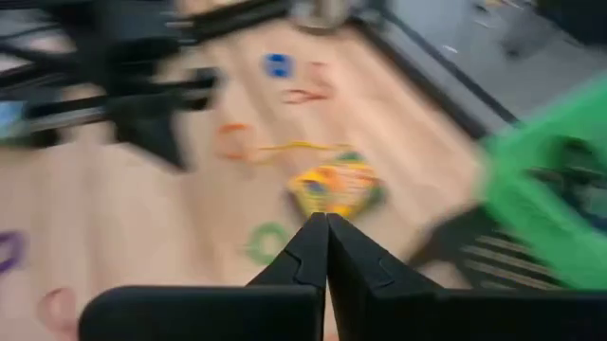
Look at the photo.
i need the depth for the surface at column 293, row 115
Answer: 19 in
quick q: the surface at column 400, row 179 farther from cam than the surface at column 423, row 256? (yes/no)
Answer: yes
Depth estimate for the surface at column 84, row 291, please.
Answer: 14 in
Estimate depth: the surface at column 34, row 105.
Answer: 9 in
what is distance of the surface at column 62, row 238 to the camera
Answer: 15 in
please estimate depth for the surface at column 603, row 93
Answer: 9 in
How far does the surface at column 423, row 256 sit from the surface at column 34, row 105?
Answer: 13 in
